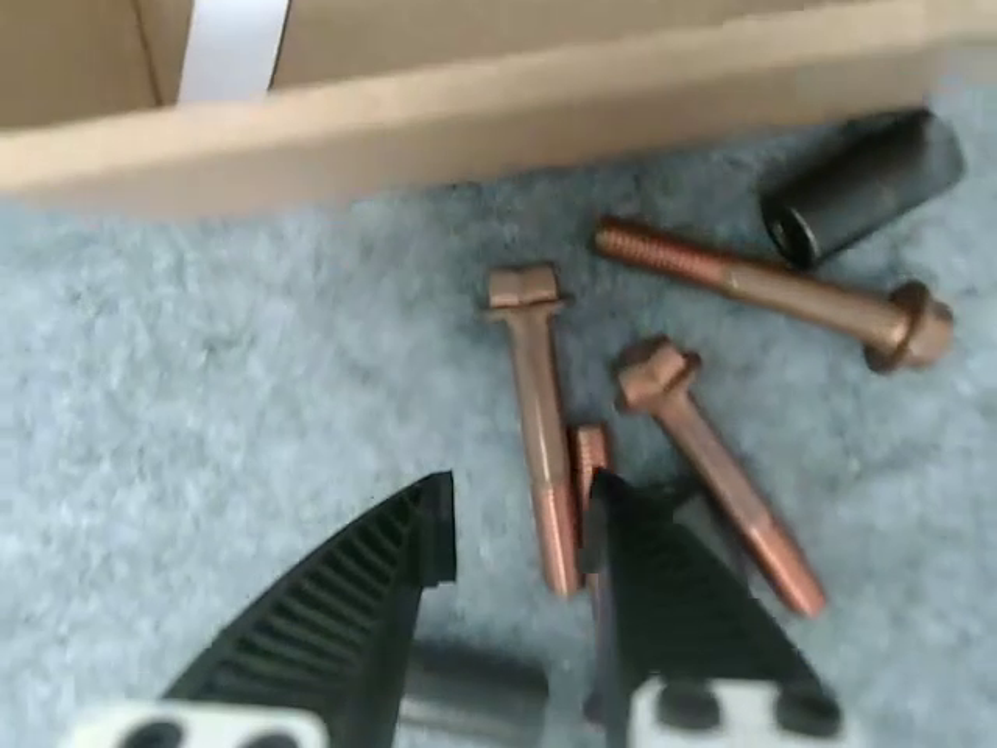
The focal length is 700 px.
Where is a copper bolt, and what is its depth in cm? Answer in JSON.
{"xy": [538, 423], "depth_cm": 15.2}
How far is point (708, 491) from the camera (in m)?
0.155
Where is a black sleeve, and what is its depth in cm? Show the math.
Position in the image: (865, 178)
Opposite edges: (841, 149), (885, 223)
Span in pixels = sqrt((885 - 841)**2 + (223 - 149)**2) = 86 px
Actual span ~ 1.7 cm
Distance from the camera = focal length * actual span / span in pixels = 700 * 1.7 / 86 = 13.8 cm
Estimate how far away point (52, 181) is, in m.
0.088
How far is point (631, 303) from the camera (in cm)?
15.7
